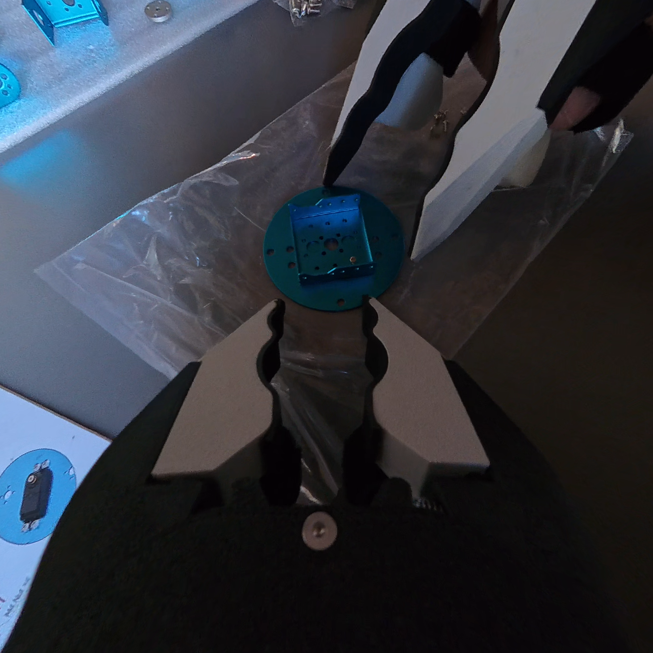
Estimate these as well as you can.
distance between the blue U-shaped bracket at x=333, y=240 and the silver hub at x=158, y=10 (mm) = 234
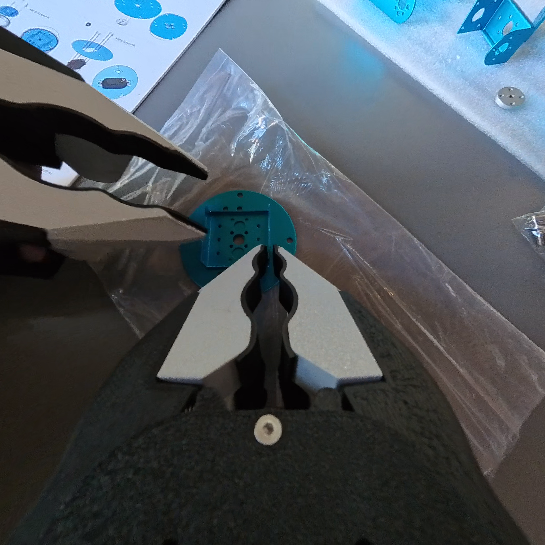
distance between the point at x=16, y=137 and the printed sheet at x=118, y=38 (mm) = 196
